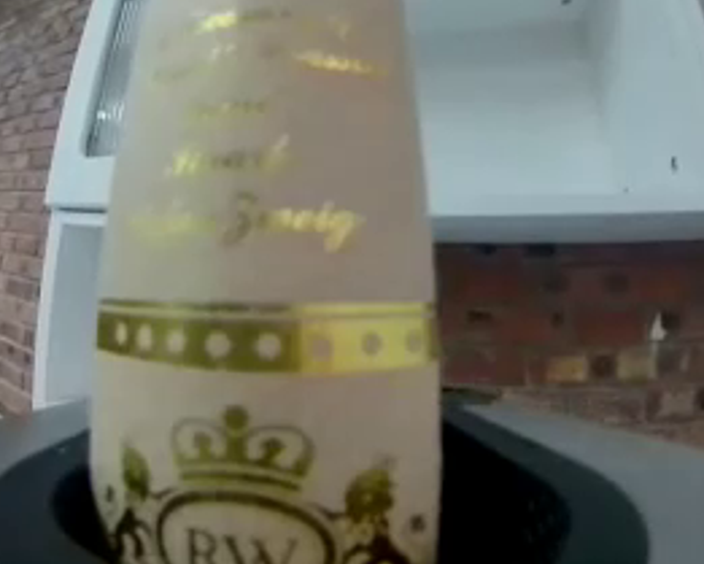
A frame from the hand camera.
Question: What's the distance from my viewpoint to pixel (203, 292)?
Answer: 0.047 metres

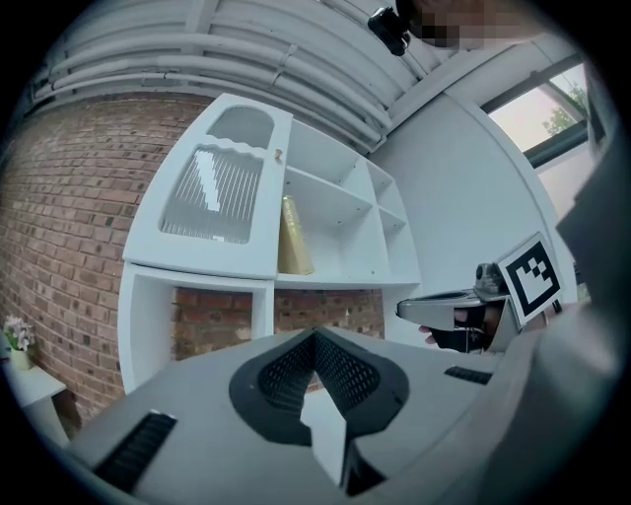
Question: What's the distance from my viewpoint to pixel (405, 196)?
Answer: 1.053 metres

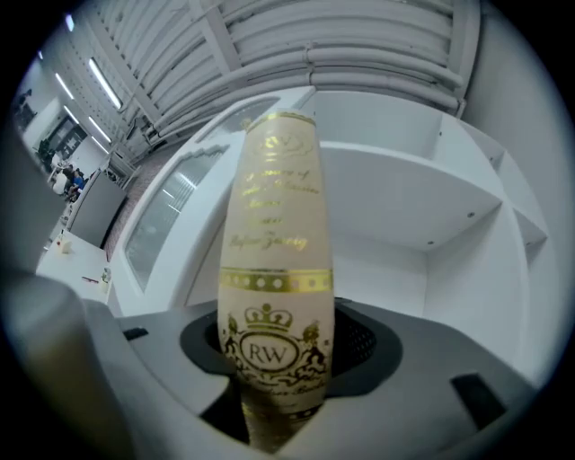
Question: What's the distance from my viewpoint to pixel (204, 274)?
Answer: 0.121 metres

